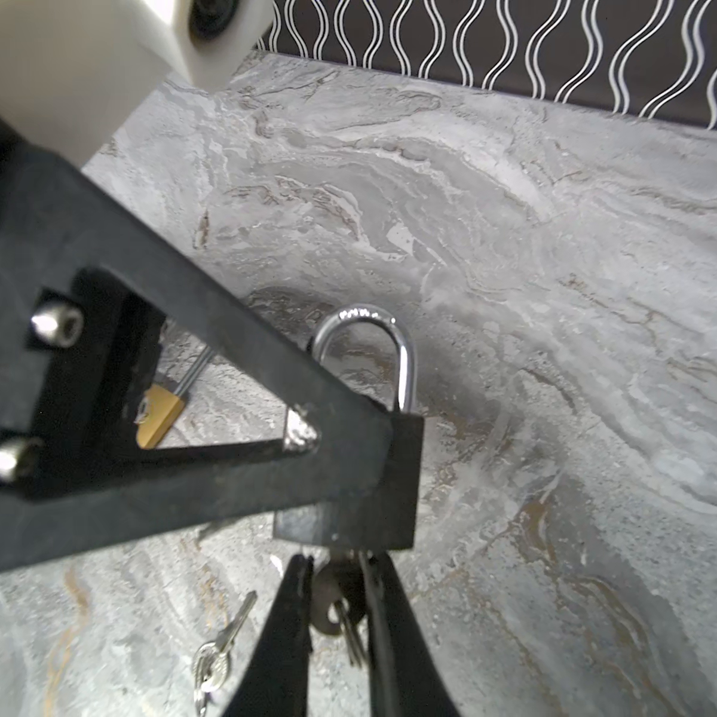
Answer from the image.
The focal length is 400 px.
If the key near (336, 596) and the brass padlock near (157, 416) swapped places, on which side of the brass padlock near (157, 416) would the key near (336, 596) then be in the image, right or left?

left

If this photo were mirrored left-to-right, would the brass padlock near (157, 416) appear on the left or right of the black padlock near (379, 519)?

right

